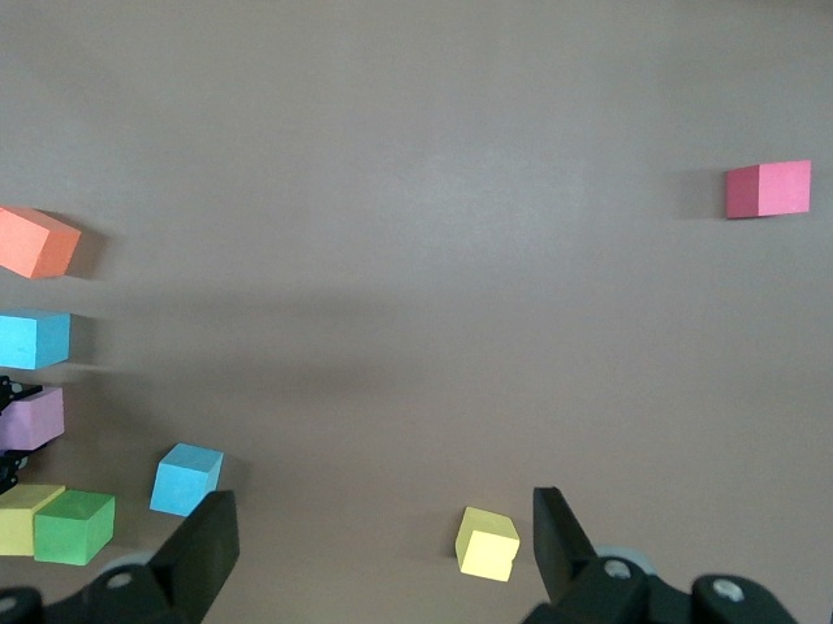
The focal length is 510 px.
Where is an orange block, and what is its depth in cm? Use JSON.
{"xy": [39, 243], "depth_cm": 55.0}
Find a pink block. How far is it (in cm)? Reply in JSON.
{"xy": [771, 189], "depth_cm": 57.9}
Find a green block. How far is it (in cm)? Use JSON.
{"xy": [73, 527], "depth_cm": 59.3}
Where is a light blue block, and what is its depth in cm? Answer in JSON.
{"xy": [33, 334], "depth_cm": 56.1}
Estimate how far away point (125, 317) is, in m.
0.62
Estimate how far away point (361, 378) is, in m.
0.65
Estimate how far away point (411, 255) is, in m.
0.63
